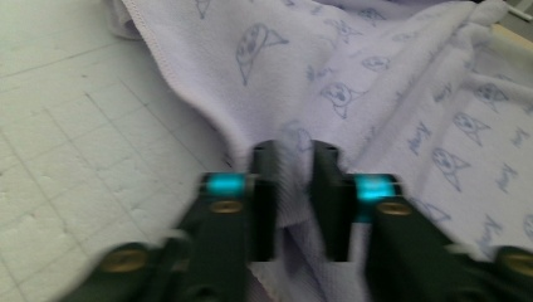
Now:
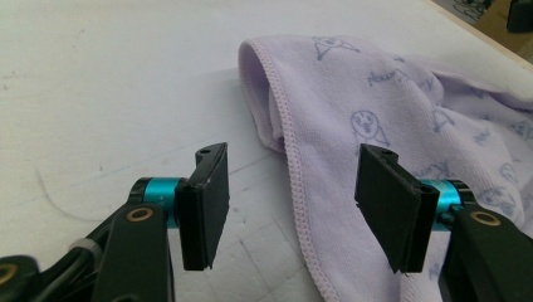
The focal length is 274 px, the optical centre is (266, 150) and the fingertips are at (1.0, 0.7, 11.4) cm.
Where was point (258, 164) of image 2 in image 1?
[107, 47]
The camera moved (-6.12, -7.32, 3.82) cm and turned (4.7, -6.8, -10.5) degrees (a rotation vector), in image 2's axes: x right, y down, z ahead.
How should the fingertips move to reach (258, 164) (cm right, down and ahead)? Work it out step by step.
In image 1: (107, 47)
Lens distortion: small
Corrected for the turn = (107, 47) rotated by (-4.7, 6.8, 10.5) degrees = (169, 55)
Disparity in y = 55 - 164 = -109 px
Pixels from centre = 55 - 150 = -95 px
Depth = (focal length × move down - pixels from centre × move ahead) / disparity = (274 × (-7.32) - (-95) × 3.82) / (-109) = (-2005.68 - (-362.9)) / (-109) = -1642.78 / (-109) = 15.1 cm
Right of the camera = (x - centre x) × depth / focal length = (258 - 266) × 15.1 / 274 = -0.4 cm
Down from the camera = (y - centre y) × depth / focal length = (164 - 150) × 15.1 / 274 = 0.8 cm
From the fingertips = (right, down, depth) - fingertips = (-0.4, 0.8, 15.1) - (1.0, 0.7, 11.4) = (-1.4, 0.1, 3.7) cm
Would the fingertips close on that exact spot? no
